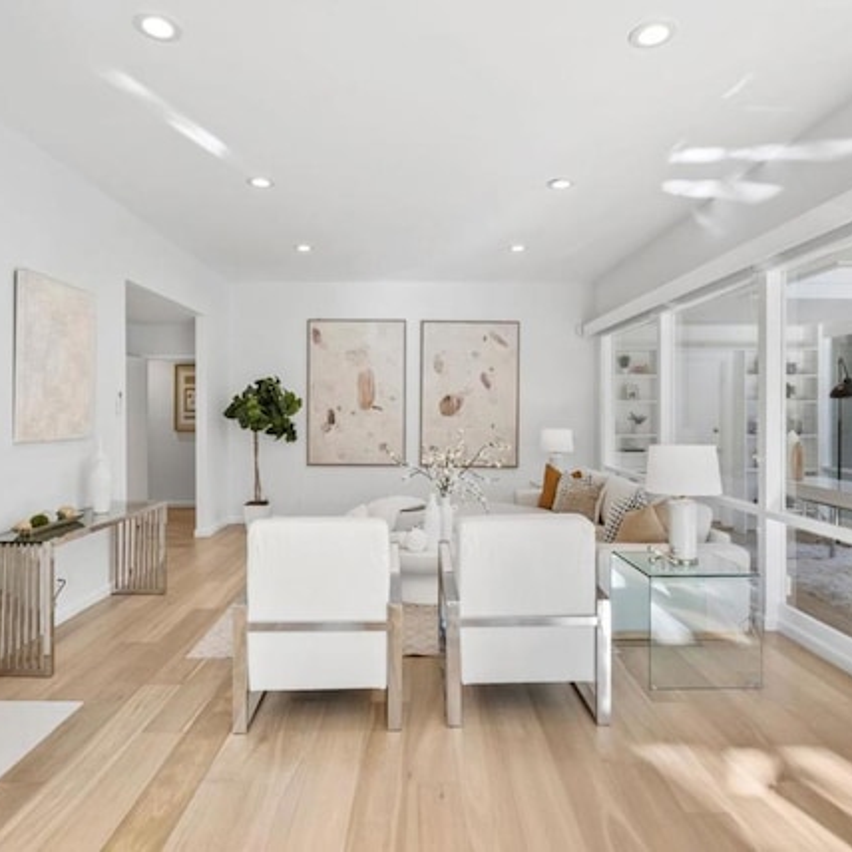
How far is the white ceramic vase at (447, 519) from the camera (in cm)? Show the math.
Opposite edges: (446, 496), (446, 541)
Physical size ≈ 30.2 cm
Size in pixels = 541 - 496 = 45 px
Focal length ≈ 640 px
Depth = focal length × physical size / size in pixels = 640 × 30.2 / 45 = 429.5 cm
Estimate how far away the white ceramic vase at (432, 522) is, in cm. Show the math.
Opposite edges: (432, 493), (432, 550)
Physical size ≈ 37.7 cm
Size in pixels = 550 - 493 = 57 px
Depth = focal length × physical size / size in pixels = 640 × 37.7 / 57 = 423.3 cm
